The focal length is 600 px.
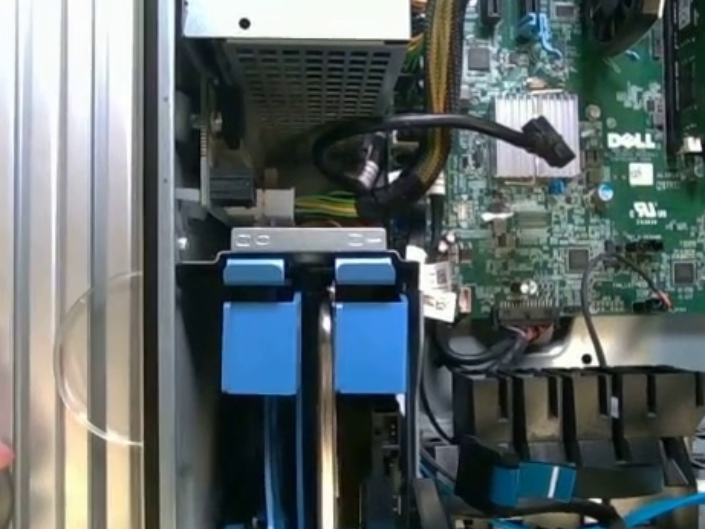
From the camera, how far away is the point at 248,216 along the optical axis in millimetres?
215

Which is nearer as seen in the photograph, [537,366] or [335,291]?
[335,291]

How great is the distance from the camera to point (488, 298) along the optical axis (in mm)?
315

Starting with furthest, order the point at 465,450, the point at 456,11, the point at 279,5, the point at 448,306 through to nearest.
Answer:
1. the point at 448,306
2. the point at 456,11
3. the point at 279,5
4. the point at 465,450

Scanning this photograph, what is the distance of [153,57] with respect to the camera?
6.28 inches

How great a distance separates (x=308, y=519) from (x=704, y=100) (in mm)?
272

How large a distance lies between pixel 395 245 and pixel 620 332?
0.16 meters

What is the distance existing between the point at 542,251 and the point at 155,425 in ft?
0.74

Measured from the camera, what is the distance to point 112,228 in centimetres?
33.1

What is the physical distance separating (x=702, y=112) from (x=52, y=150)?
342mm

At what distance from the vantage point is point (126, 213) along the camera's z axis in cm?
33.2

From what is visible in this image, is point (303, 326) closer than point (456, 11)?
Yes

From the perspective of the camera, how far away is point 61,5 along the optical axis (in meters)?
0.33

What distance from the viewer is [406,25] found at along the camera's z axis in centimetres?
16.7

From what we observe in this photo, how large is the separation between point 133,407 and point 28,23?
0.22 meters

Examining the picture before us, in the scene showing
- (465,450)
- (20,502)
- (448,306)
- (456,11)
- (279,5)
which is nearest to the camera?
(465,450)

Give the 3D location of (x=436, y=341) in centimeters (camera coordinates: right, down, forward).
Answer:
(4.3, 4.0, 30.9)

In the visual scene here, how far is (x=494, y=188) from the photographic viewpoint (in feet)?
1.04

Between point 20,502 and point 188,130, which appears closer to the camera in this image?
point 188,130

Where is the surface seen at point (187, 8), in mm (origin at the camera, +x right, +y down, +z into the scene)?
(-45, -70, 164)

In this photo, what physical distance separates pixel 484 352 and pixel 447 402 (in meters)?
0.04

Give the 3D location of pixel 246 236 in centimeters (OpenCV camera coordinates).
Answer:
(-3.0, -0.8, 17.1)

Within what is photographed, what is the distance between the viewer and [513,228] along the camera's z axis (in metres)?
0.32
